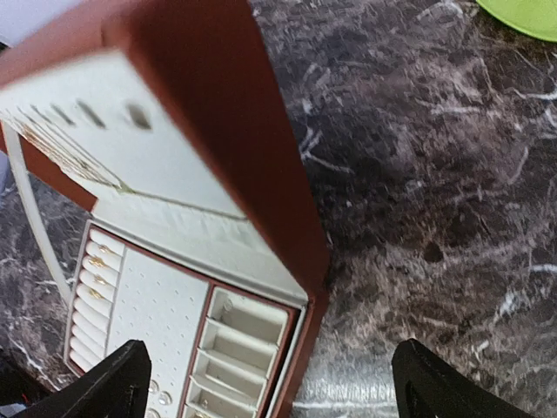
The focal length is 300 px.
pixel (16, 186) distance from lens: 47.0 cm
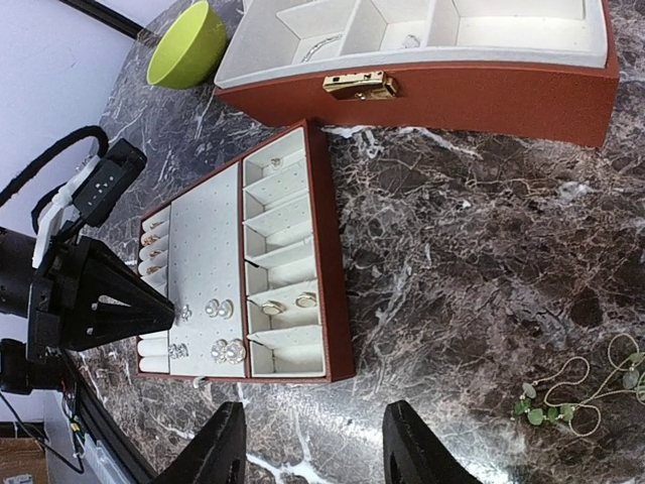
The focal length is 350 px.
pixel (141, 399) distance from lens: 30.4 cm
